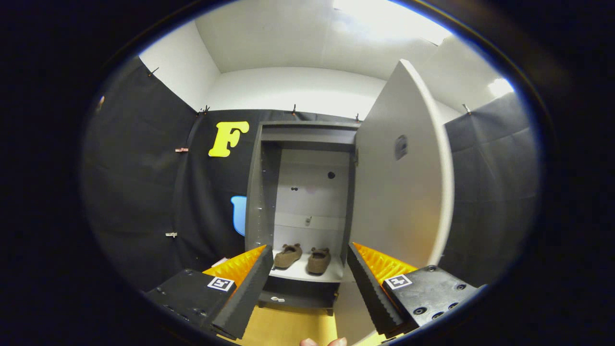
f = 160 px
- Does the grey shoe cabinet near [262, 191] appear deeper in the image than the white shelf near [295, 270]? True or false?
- true
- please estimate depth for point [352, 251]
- 126 millimetres
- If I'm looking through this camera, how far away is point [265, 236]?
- 610 millimetres
